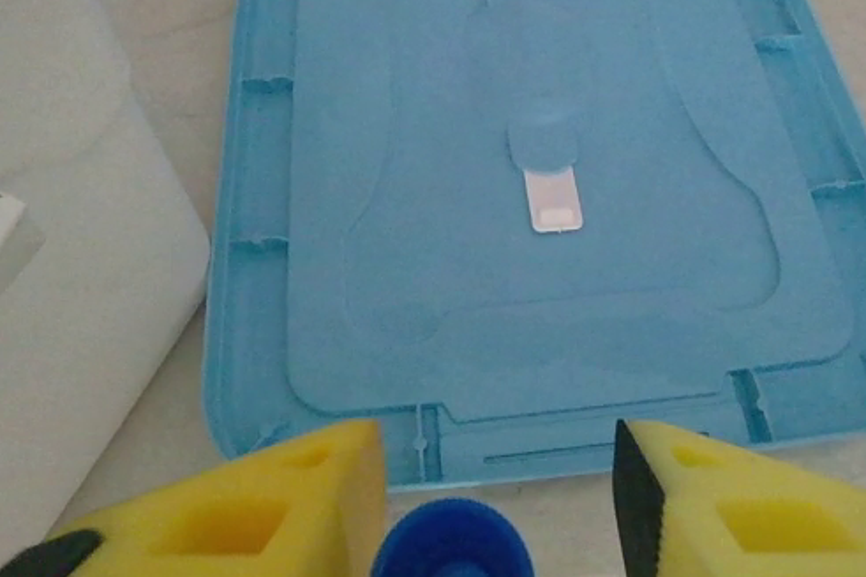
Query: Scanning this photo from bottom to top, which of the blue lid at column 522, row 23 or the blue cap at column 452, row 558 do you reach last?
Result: the blue lid
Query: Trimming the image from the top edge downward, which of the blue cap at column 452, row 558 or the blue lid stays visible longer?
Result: the blue cap
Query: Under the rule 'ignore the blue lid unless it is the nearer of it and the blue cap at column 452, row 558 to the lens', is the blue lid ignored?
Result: yes
